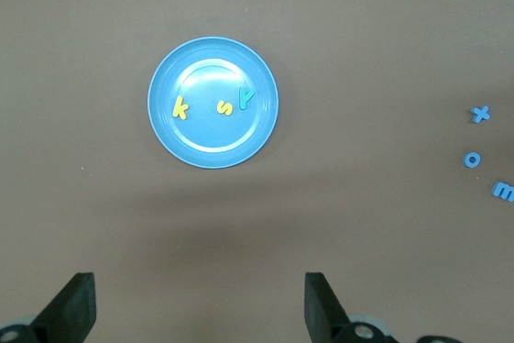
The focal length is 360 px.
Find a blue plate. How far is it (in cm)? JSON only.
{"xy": [213, 140], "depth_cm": 56.0}
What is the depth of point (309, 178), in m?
0.58
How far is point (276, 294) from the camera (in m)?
0.60
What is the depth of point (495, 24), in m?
0.55
